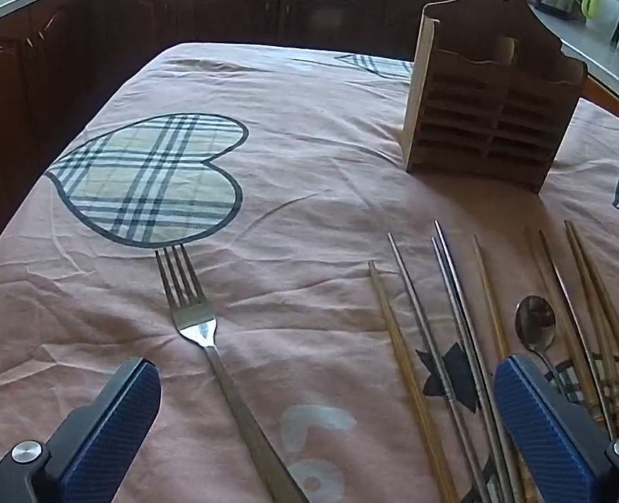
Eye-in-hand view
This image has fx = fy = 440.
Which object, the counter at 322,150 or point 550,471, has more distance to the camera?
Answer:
counter at 322,150
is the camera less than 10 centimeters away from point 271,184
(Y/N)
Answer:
N.
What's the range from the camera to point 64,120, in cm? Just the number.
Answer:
129.4
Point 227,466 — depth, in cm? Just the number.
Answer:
18.5
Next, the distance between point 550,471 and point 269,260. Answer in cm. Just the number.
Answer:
22.6
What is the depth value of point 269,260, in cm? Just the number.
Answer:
28.2
